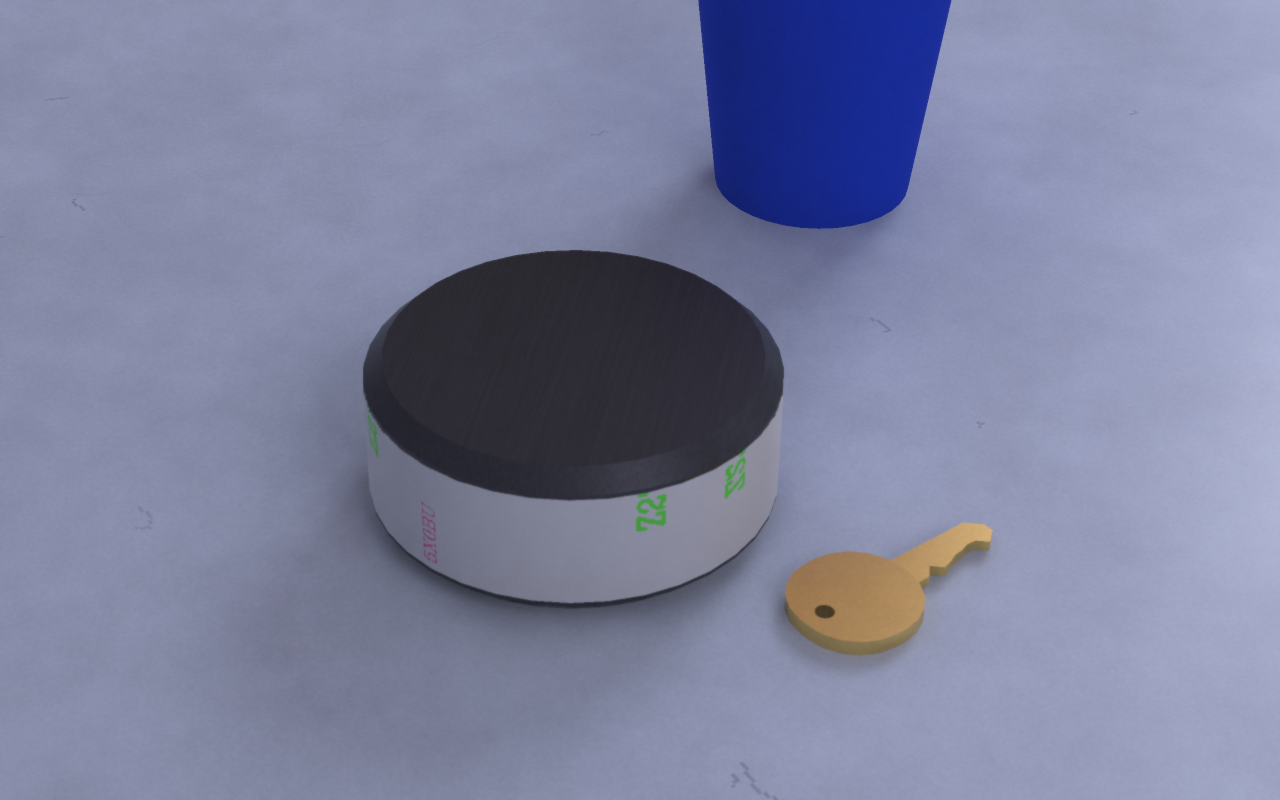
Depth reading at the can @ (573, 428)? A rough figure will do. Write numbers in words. Forty-four centimetres
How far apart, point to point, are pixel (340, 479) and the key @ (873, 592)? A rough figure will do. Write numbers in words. Twelve centimetres
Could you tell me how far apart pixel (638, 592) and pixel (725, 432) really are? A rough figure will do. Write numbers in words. Four centimetres
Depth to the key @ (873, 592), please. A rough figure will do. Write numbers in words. Forty-five centimetres
